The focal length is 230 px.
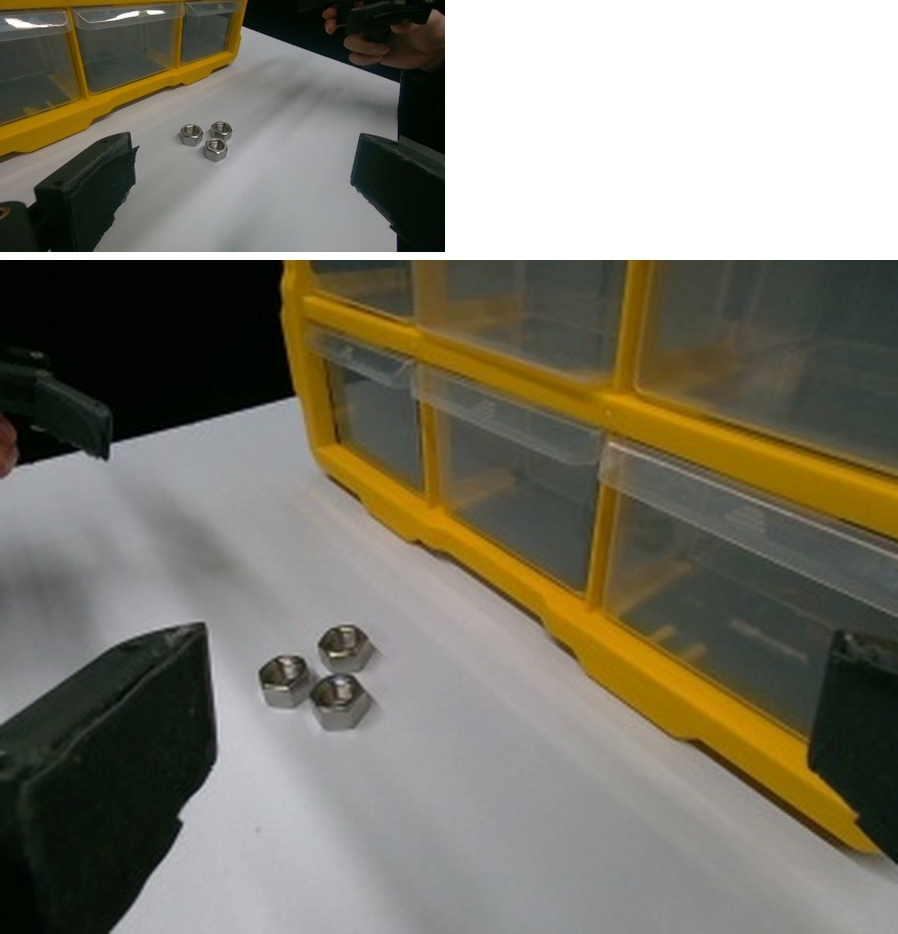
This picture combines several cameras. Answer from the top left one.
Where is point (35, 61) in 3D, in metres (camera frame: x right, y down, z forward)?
(-0.143, -0.050, 0.173)

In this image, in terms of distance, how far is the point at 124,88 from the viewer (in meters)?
0.246

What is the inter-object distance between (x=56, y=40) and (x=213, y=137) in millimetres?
158

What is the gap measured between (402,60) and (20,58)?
16.52 inches

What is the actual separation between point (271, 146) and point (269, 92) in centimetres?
12.5

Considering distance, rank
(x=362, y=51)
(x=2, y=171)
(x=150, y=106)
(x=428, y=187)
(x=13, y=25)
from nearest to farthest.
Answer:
(x=428, y=187)
(x=13, y=25)
(x=2, y=171)
(x=150, y=106)
(x=362, y=51)

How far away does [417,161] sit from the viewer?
65 mm

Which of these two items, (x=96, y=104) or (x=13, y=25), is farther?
(x=96, y=104)

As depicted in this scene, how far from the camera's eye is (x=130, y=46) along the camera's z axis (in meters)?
0.233

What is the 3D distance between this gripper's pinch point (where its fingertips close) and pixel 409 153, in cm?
6.5

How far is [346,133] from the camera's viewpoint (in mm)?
304

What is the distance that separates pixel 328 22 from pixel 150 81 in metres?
0.253

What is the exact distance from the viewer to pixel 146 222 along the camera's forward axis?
0.165 meters

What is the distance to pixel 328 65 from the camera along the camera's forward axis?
0.498 metres

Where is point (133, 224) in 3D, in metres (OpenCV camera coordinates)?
(-0.064, 0.070, 0.163)

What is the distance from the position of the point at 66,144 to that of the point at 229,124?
16.5 centimetres

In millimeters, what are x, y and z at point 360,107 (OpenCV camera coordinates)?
(225, -30, 370)

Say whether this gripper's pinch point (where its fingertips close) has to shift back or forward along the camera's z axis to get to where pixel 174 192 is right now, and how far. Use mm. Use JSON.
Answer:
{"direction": "forward", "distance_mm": 75}

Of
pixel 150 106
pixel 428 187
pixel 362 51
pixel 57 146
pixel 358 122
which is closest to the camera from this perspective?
pixel 428 187

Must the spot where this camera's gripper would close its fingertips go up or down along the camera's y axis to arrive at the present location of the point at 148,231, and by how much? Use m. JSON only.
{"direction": "down", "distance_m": 0.067}

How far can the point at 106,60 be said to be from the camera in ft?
0.717

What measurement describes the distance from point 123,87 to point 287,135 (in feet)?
0.644

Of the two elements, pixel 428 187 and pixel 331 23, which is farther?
pixel 331 23

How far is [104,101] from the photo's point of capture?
225 millimetres

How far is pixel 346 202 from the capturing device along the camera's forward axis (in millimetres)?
215

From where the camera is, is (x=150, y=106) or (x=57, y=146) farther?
(x=150, y=106)

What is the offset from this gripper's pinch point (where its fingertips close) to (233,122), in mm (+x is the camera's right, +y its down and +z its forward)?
(4, -12, 163)
